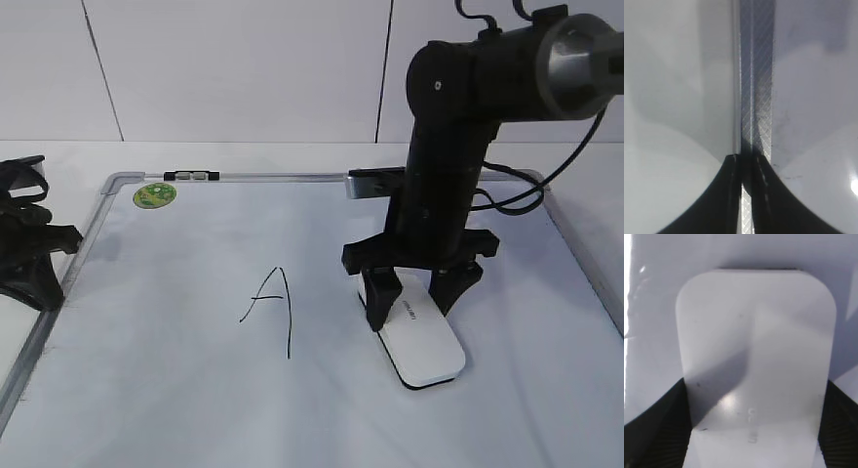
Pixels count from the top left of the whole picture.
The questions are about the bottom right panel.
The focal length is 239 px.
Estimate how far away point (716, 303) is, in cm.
9.7
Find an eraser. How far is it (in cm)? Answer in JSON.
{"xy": [755, 345], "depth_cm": 10.3}
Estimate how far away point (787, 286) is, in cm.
9.4
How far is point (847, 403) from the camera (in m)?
0.089
